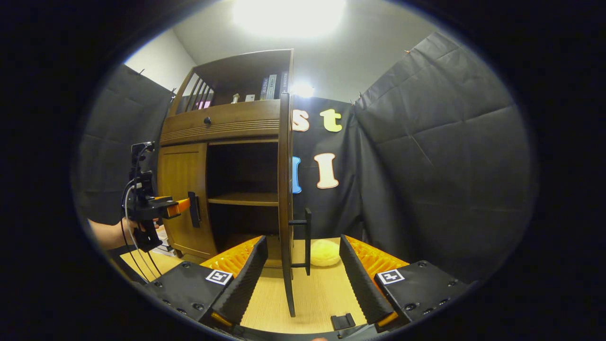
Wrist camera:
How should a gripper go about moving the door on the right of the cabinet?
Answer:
Grasp it by its dark handle and swing it slowly on its hinges, without forcing it.
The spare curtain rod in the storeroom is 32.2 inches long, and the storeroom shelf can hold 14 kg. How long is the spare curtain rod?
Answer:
The spare curtain rod is 32.2 inches long.
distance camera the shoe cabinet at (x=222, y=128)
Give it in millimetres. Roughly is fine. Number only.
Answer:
445
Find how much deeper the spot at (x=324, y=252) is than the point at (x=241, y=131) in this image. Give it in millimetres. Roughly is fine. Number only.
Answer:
138
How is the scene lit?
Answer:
It is lit from above by a bright white light on the ceiling.
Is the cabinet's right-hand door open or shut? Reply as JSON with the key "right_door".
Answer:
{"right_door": "open"}
